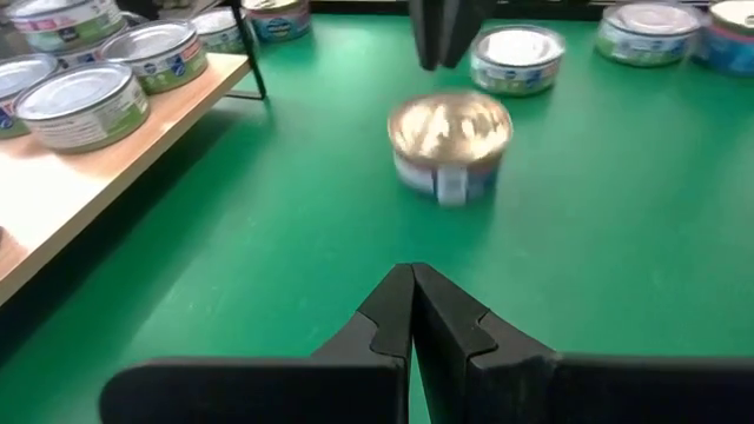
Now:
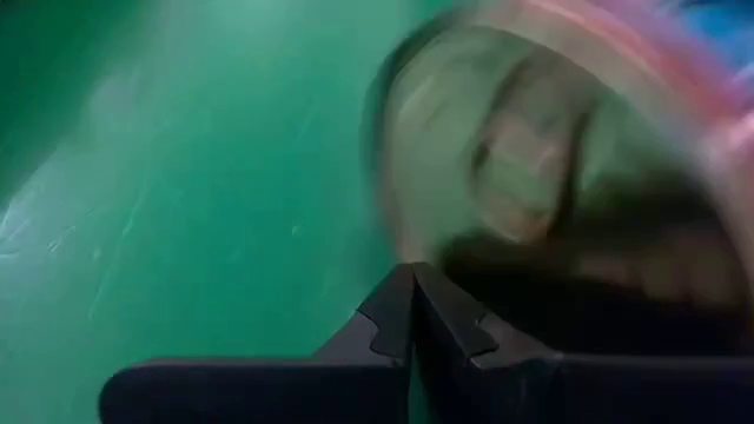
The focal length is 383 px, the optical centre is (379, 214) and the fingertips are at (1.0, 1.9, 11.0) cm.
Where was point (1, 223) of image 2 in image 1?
[170, 292]
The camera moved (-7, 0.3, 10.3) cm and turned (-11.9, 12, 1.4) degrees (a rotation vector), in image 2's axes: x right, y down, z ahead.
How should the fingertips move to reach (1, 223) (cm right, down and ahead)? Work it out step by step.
Match in image 1: (170, 292)
Lens distortion: small
Corrected for the turn = (170, 292) rotated by (11.9, -12, -1.4) degrees = (59, 224)
Disparity in x = 59 − 1 = 58 px
Pixels from centre = 59 − 379 = -320 px
Depth = (focal length × move right − pixels from centre × move ahead) ÷ disparity = (383 × (-7) − (-320) × 10.3) ÷ 58 = (-2681 − (-3296)) ÷ 58 = 615 ÷ 58 = 10.6 cm
Right of the camera = (x − centre x) × depth ÷ focal length = (1 − 379) × 10.6 ÷ 383 = -10.5 cm
Down from the camera = (y − centre y) × depth ÷ focal length = (223 − 214) × 10.6 ÷ 383 = 0.2 cm
Offset = (right, down, depth) − fingertips = (-10.5, 0.2, 10.6) − (1.0, 1.9, 11.0) = (-11.5, -1.7, -0.4) cm
Between the fingers? no
